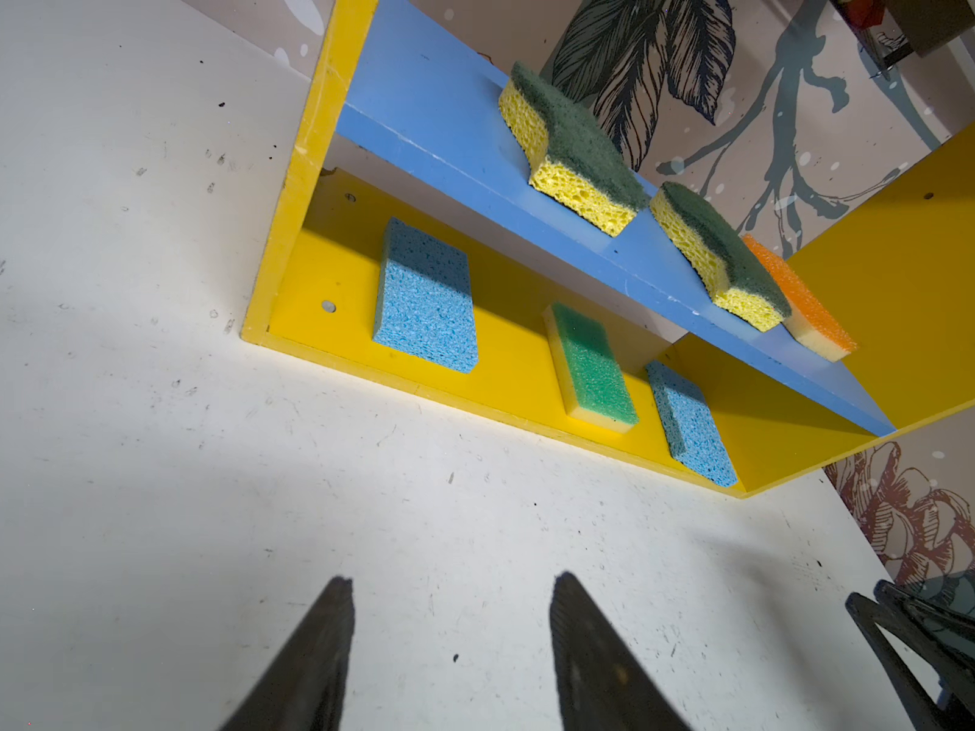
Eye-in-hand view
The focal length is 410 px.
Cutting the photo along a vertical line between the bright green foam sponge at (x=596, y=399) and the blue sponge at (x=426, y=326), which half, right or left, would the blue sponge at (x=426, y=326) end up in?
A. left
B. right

A.

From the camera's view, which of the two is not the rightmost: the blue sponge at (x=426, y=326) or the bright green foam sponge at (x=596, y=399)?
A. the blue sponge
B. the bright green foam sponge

A.

